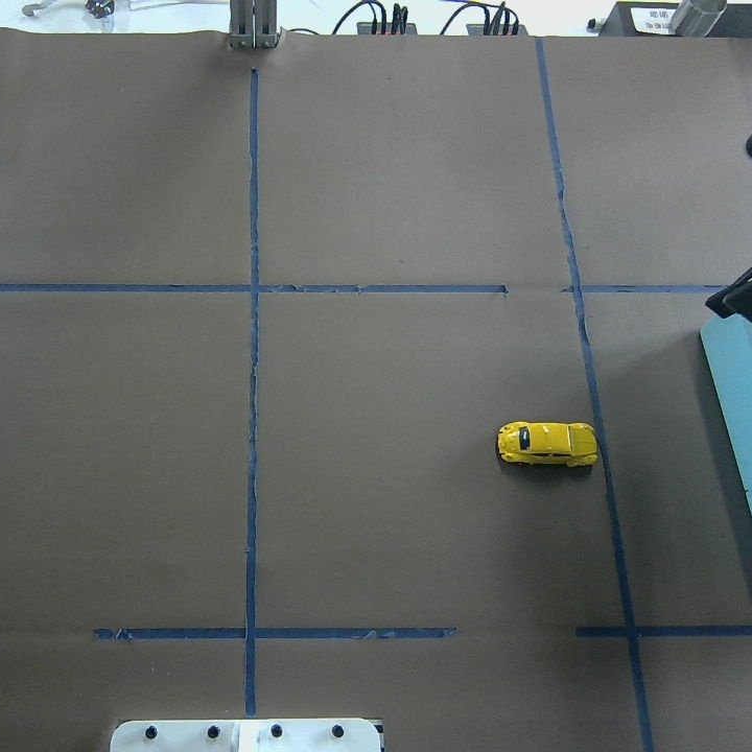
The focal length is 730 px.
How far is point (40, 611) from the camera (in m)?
0.763
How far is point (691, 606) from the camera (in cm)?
76.9
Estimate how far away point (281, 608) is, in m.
0.764
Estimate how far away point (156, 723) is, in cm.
71.2
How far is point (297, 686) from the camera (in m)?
0.737
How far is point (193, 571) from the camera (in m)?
0.781
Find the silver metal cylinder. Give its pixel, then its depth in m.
(690, 18), 1.077 m
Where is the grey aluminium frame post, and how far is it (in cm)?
(253, 24), 99.1 cm
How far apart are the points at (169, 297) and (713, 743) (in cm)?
74.7
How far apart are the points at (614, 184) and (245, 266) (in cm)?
49.5
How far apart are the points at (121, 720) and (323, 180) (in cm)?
67.6
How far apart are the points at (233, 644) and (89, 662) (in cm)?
14.7
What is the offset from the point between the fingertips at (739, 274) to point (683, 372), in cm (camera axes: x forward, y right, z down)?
21.7, 7.3, 8.6
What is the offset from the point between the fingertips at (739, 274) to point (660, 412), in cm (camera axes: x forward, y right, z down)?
20.4, 3.9, 13.2
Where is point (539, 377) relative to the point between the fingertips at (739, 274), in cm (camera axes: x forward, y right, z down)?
21.5, -9.8, 9.2
